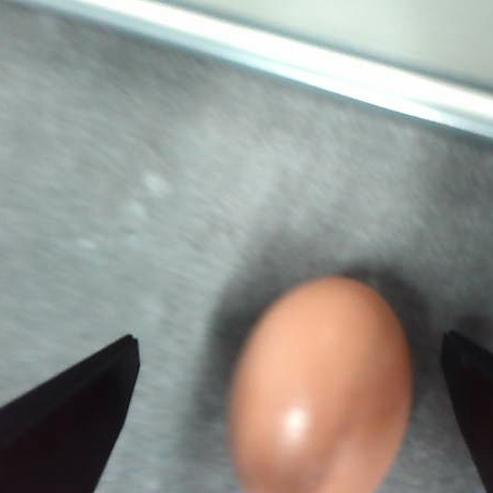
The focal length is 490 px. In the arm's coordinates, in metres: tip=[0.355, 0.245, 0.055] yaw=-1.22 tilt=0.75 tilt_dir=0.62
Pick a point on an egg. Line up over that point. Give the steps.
Egg: at (320, 385)
Going straight down, the gripper lands at: (294, 348)
Offset right in the image ~ 0.007 m
Offset up in the image ~ -0.009 m
Image right, in the arm's axes = (cos(yaw), sin(yaw)) = (cos(-1.22), sin(-1.22)) = (0.344, -0.939)
Image up, in the arm's axes = (-sin(yaw), cos(yaw)) = (0.939, 0.344)
Move = offset right * image right + offset up * image up = 0.007 * (0.344, -0.939) + (-0.009) * (0.939, 0.344) = (-0.006, -0.010) m
New position = tip + move = (0.355, 0.245) + (-0.006, -0.010) = (0.349, 0.235) m
Distance to move = sqrt((-0.006)**2 + (-0.010)**2) = 0.012 m
Lined up to begin with (within 0.02 m)? 0.012 < 0.02, so yes
